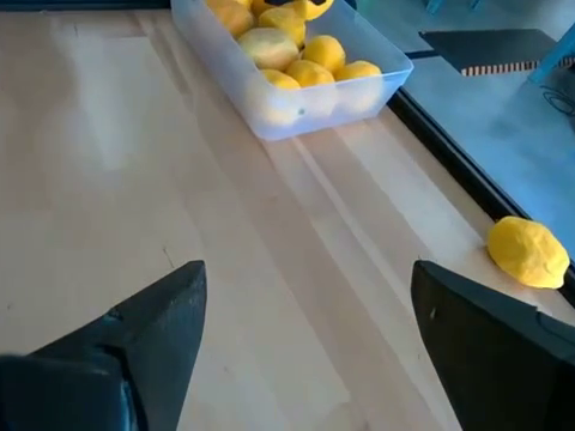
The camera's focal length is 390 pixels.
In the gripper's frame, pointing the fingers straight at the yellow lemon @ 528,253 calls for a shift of 21 cm right and 9 cm down.
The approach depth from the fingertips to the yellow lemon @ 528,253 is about 20 cm.
